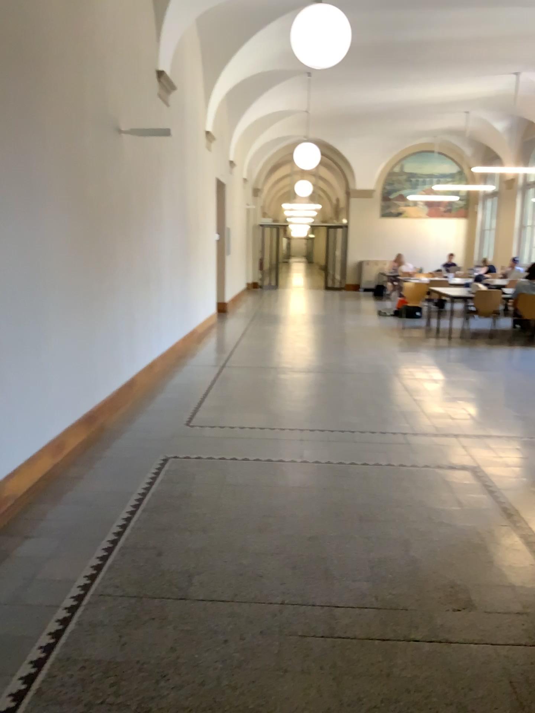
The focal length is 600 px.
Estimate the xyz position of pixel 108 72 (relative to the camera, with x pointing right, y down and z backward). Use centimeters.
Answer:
(-125, -218, -474)

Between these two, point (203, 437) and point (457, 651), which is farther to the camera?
point (203, 437)

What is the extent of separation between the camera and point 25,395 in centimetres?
336

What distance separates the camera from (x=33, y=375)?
3.47m

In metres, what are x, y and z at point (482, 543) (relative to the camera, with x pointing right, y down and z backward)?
(1.08, 0.97, -2.99)

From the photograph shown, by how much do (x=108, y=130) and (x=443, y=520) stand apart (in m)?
3.75

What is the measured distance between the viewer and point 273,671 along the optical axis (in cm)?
209

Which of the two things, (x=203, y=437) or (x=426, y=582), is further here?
(x=203, y=437)

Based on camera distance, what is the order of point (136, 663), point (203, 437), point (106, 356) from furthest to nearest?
point (106, 356)
point (203, 437)
point (136, 663)

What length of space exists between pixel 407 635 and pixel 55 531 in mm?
1761

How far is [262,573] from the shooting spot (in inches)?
106

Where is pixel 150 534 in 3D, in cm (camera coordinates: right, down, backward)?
(-58, 94, -302)

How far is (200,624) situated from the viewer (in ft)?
7.66

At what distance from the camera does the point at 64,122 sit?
386cm

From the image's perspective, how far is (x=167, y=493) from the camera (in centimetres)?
353

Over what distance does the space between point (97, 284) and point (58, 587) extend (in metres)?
2.56

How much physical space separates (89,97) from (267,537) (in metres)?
3.30

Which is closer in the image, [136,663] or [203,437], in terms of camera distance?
[136,663]

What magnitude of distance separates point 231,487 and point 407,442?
1530mm

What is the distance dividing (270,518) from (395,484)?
92 cm

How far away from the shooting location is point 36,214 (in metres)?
3.45

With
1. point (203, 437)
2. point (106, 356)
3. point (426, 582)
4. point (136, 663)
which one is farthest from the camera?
point (106, 356)

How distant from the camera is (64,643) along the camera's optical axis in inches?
87.3
